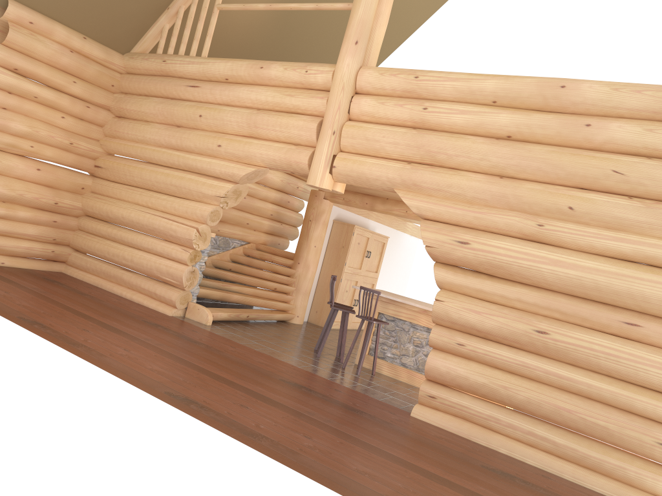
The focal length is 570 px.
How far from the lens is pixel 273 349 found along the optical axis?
904cm

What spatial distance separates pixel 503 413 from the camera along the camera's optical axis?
6722 millimetres

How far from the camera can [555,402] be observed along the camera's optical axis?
252 inches

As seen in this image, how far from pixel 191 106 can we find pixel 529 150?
586 cm

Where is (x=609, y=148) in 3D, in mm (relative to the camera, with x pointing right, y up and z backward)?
(3229, 1156, -6635)

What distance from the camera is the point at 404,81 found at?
797 cm

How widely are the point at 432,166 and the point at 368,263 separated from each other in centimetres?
634

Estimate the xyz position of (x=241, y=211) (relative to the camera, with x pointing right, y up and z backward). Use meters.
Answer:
(-1.92, 0.78, -12.32)

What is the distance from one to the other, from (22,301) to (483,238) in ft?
20.4

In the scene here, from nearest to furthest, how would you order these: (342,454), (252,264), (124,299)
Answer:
(342,454)
(124,299)
(252,264)

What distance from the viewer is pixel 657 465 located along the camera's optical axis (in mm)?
5946

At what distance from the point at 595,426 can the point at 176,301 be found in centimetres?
648

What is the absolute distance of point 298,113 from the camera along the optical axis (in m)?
9.06

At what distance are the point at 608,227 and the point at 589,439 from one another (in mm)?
2360

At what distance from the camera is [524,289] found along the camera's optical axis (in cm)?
687

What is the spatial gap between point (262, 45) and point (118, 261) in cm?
579

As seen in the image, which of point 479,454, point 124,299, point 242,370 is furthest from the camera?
point 124,299

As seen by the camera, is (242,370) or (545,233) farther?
(242,370)

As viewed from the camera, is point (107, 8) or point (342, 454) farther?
point (107, 8)

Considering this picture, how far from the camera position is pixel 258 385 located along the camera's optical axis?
266 inches

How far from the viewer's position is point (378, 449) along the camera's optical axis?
5578mm

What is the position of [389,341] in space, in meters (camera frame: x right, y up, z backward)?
(0.96, -1.54, -9.44)
